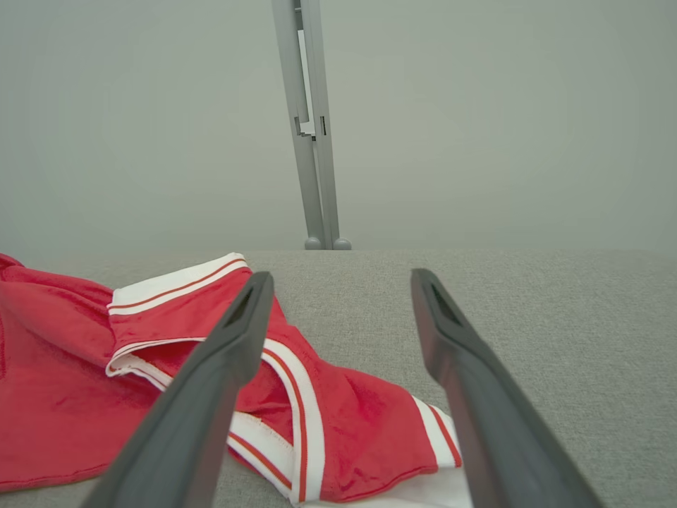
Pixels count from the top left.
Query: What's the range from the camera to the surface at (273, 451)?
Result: around 20.3 centimeters
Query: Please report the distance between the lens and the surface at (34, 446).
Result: around 23.5 centimeters
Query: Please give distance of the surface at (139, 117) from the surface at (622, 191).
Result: around 96.6 centimeters
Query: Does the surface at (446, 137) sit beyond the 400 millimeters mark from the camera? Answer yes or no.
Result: yes
